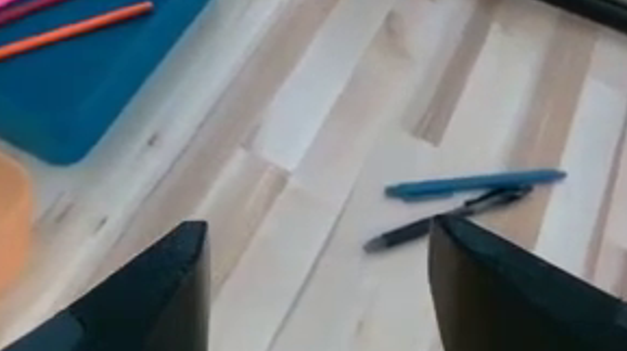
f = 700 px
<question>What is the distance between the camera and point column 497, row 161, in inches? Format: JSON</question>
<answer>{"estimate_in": 22.1}</answer>
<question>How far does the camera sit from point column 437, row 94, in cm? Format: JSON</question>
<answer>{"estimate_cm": 58.9}</answer>
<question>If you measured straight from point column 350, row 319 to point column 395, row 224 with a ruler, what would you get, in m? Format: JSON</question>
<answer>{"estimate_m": 0.082}</answer>
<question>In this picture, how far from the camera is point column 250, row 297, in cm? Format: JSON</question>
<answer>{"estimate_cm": 46.3}</answer>
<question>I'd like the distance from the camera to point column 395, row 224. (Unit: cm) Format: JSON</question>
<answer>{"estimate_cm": 51.4}</answer>
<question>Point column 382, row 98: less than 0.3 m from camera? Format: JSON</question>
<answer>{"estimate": false}</answer>
